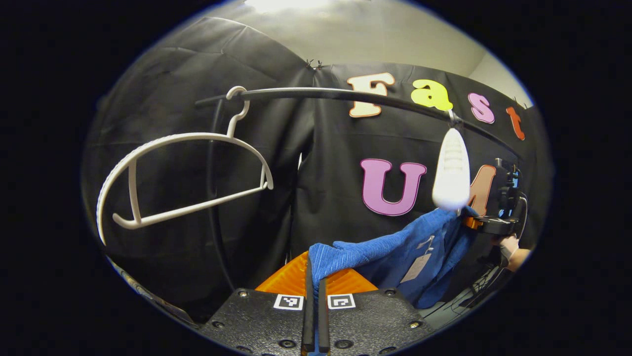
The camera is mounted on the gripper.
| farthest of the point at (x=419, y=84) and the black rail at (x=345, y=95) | the point at (x=419, y=84) |
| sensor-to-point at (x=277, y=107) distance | 637 mm |
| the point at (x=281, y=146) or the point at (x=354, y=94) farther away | the point at (x=281, y=146) |
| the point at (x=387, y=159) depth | 688 mm |
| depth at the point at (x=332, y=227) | 803 mm |
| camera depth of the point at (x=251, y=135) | 542 mm |
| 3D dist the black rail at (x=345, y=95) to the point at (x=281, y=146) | 569 mm |
